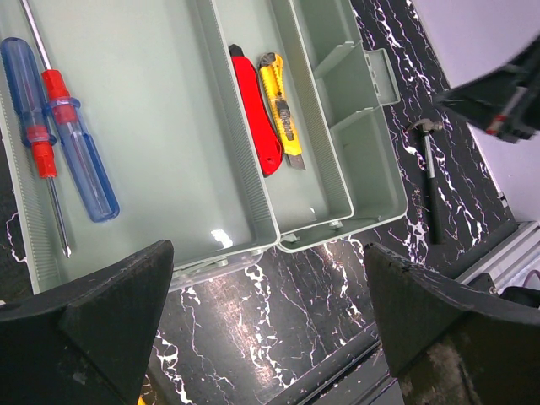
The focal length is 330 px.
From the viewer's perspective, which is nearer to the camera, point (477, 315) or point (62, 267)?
point (477, 315)

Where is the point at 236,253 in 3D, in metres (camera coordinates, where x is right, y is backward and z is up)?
(-0.027, -0.256, -0.037)

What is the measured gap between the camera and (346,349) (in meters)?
0.528

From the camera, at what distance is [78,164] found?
243 mm

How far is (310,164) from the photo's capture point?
400 mm

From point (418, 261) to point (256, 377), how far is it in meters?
0.351

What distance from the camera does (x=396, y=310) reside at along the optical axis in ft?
0.363

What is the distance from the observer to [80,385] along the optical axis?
78 mm

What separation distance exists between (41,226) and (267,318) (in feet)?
1.128

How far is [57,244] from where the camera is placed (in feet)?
0.772

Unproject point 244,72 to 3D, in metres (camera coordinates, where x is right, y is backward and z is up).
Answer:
(-0.031, -0.372, 0.151)

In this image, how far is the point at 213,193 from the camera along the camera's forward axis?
28.5 cm

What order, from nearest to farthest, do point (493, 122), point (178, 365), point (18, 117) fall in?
point (18, 117)
point (493, 122)
point (178, 365)

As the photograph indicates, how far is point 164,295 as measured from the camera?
13.8cm

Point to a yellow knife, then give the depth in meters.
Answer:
(282, 106), 0.388 meters

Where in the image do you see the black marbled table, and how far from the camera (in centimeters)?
[253,321], 48.0 centimeters

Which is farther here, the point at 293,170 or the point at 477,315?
the point at 293,170

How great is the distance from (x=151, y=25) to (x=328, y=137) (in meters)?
0.206

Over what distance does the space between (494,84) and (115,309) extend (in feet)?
1.268
